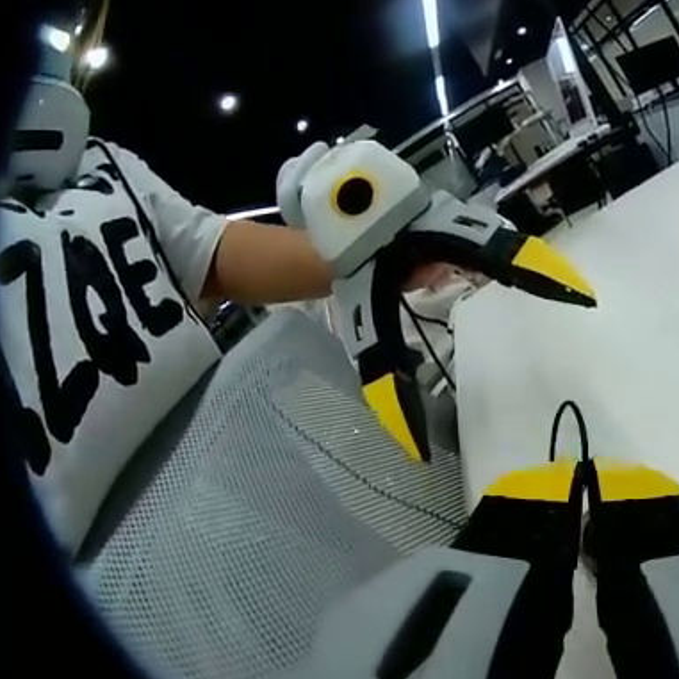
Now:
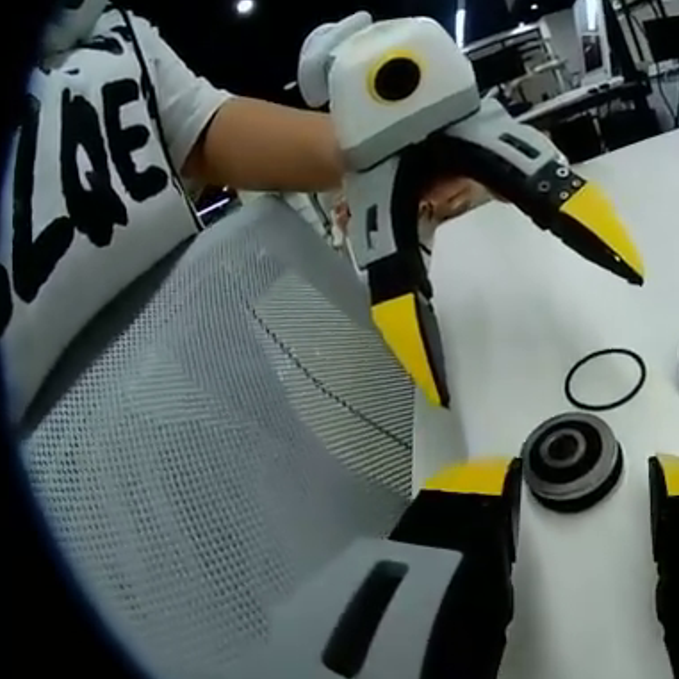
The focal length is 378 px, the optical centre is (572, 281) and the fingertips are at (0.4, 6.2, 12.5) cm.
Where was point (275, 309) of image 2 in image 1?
[313, 418]
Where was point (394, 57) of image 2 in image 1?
[349, 179]
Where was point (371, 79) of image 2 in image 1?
[334, 200]
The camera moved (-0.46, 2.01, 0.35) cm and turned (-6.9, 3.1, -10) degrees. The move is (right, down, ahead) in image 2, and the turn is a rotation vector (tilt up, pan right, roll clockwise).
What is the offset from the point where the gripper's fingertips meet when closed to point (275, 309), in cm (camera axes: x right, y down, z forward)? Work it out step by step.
Same point in image 1: (313, 418)
Lens distortion: too large to triangulate
Depth by eye ≈ 19.2 cm
Right of the camera ≈ -19.6 cm
Down from the camera ≈ 1.8 cm
From the fingertips = (right, down, depth) − fingertips = (-19.6, 1.8, 19.2) − (0.4, 6.2, 12.5) = (-20.0, -4.4, 6.7) cm
Between the fingers? no
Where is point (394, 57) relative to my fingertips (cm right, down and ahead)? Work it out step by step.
Same point in image 1: (349, 179)
Lens distortion: too large to triangulate
Depth by eye ≈ 13.2 cm
Right of the camera ≈ -7.9 cm
Down from the camera ≈ -9.9 cm
From the fingertips = (right, down, depth) − fingertips = (-7.9, -9.9, 13.2) − (0.4, 6.2, 12.5) = (-8.3, -16.1, 0.7) cm
Between the fingers? no
